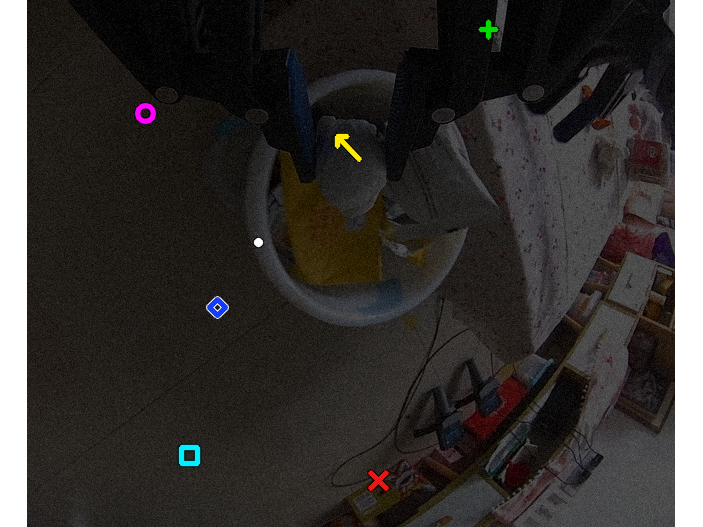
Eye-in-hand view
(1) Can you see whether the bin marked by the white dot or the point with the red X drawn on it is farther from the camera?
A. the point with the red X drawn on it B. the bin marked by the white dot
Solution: A.
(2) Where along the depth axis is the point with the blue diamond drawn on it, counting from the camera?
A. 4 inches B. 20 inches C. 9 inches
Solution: B.
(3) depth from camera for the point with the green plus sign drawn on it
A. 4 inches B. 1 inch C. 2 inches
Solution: C.
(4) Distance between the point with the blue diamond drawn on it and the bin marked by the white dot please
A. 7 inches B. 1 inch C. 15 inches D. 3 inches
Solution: C.
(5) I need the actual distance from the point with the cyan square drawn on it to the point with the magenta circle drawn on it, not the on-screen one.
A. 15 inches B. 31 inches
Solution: B.
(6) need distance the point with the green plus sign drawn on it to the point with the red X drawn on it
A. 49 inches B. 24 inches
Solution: A.
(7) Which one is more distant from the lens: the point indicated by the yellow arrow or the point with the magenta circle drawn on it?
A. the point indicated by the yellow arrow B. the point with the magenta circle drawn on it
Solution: B.
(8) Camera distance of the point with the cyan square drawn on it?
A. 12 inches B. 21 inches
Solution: B.
